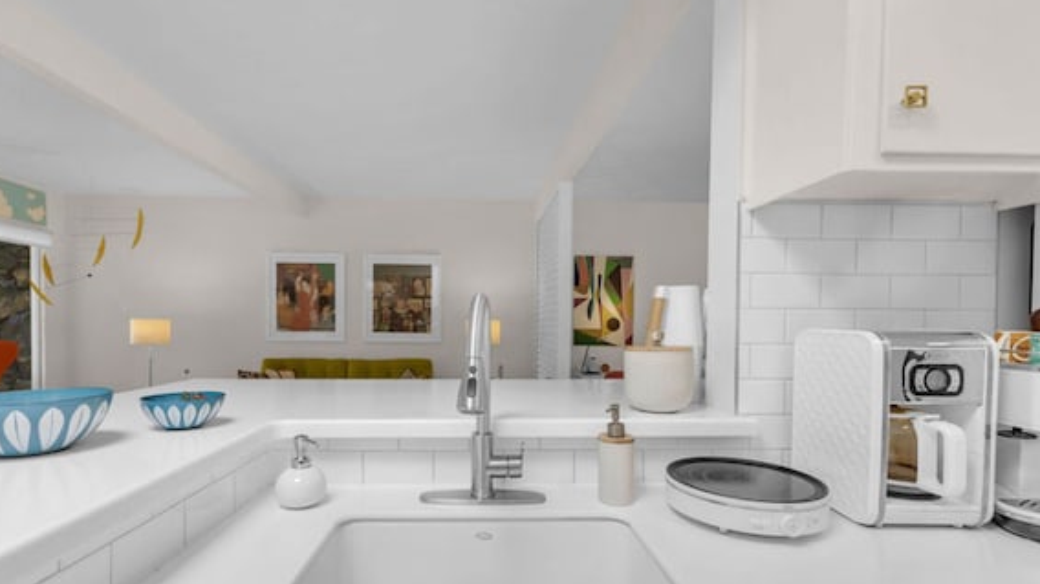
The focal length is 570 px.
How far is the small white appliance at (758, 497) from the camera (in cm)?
89.9
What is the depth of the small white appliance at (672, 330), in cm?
131.4
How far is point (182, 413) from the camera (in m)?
0.971
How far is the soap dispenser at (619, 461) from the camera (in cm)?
102.1
